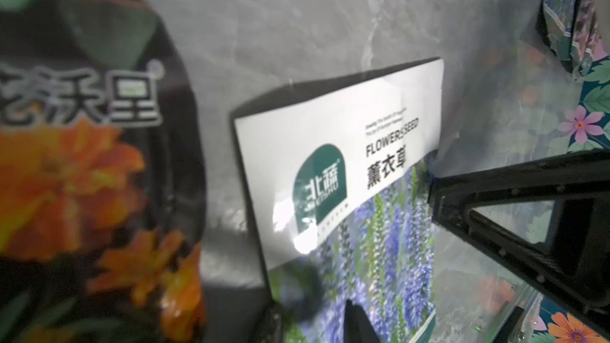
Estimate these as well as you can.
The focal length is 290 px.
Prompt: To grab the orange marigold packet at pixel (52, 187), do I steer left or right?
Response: left

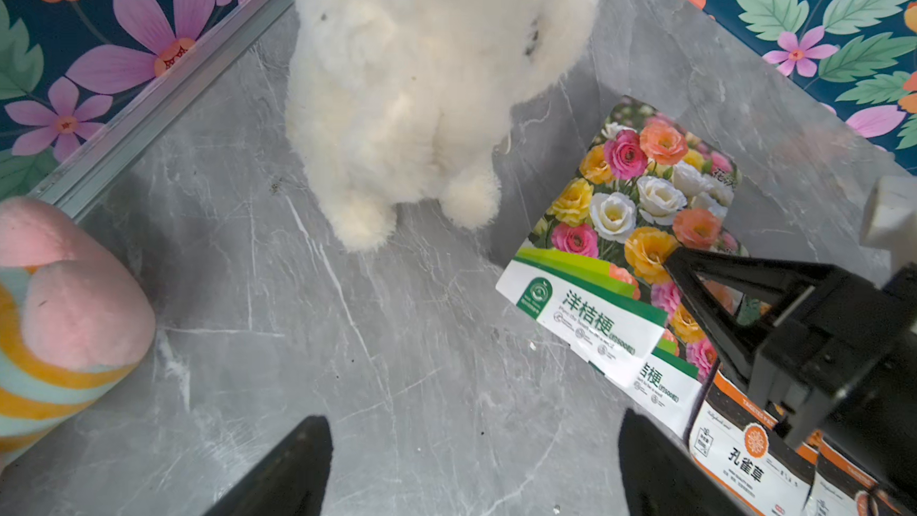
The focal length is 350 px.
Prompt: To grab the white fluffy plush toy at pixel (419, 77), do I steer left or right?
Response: left

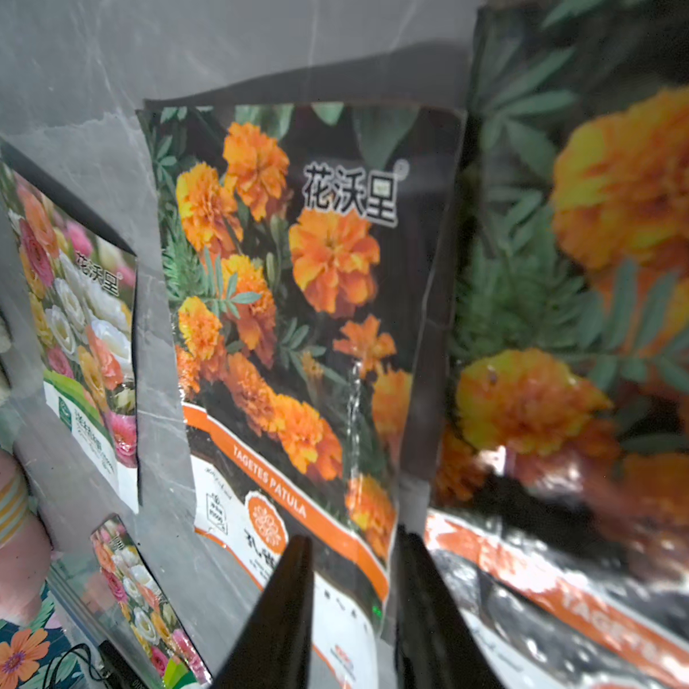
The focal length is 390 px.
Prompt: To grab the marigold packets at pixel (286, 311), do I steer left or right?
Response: left

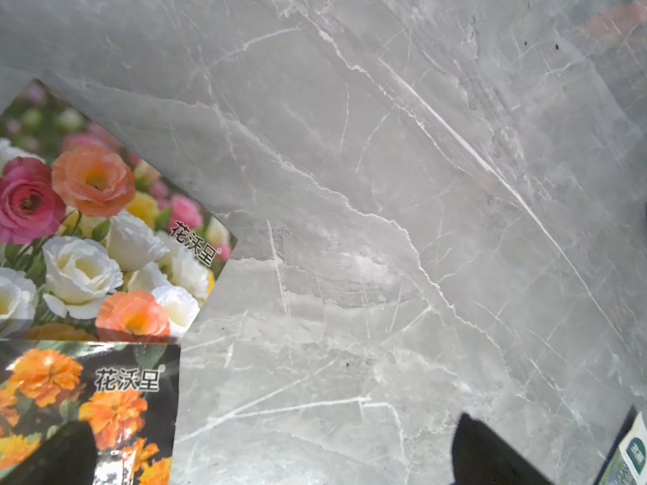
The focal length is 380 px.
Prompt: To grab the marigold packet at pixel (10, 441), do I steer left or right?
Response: left

